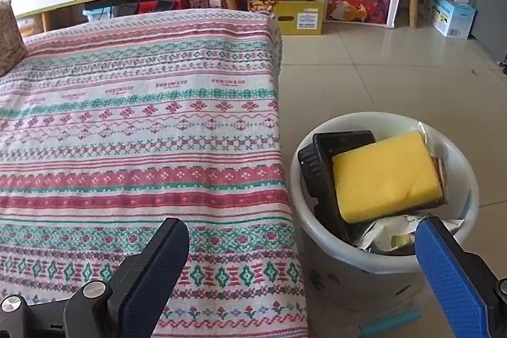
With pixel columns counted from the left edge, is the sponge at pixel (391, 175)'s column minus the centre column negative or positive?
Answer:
positive
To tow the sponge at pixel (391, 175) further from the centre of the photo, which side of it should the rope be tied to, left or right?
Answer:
right
